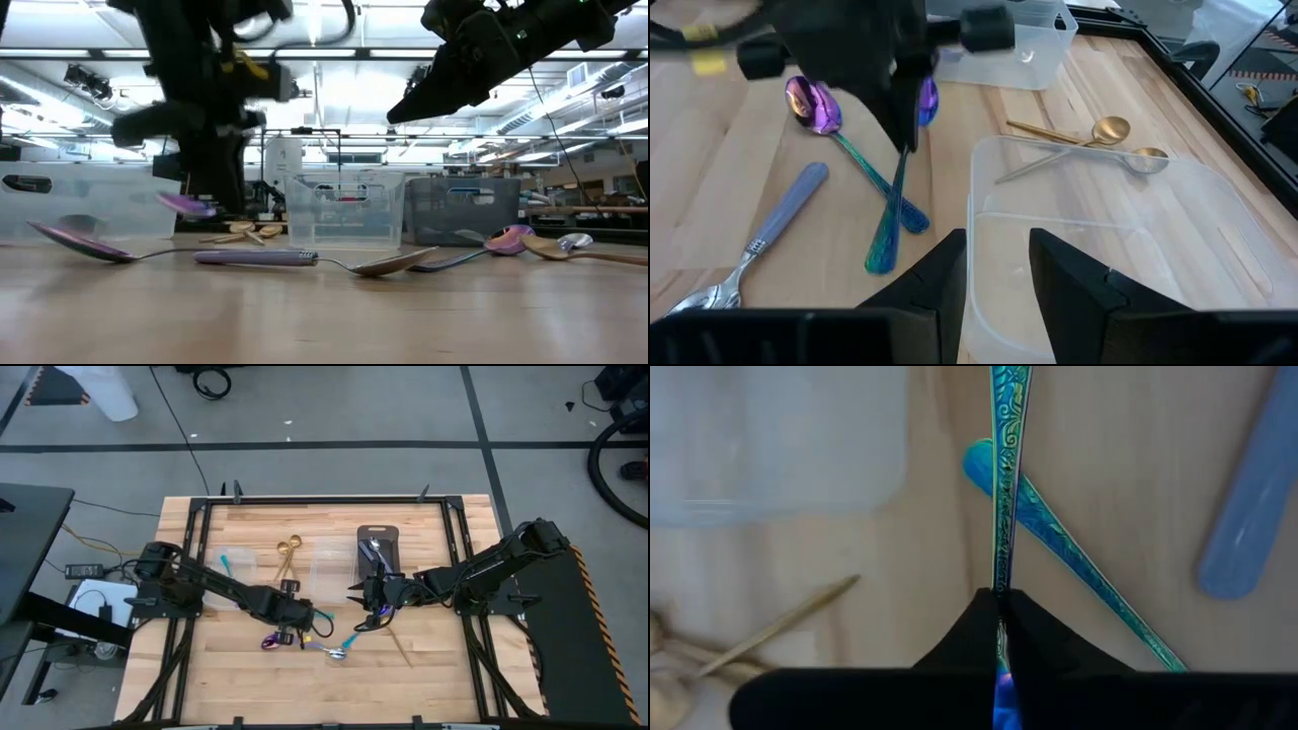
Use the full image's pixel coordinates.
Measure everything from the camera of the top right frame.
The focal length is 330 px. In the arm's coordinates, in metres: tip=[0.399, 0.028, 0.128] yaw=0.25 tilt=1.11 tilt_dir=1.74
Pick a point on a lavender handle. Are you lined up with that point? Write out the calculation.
Lavender handle: at (778, 227)
Spot straight below the gripper: (953, 356)
Error right in the image ≈ -0.133 m
Error up in the image ≈ 0.077 m
Image right, in the arm's axes = (cos(yaw), sin(yaw)) = (cos(0.25), sin(0.25)) = (0.969, 0.247)
Image up, in the arm's axes = (-sin(yaw), cos(yaw)) = (-0.247, 0.969)
Move = error right × image right + error up × image up = -0.133 × (0.969, 0.247) + 0.077 × (-0.247, 0.969) = (-0.148, 0.042) m
Goal = tip + move = (0.399, 0.028) + (-0.148, 0.042) = (0.251, 0.070) m
Distance to move = √((-0.148)² + 0.042²) = 0.154 m
Lined up (within 0.02 m)? 0.154 ≥ 0.02, so no
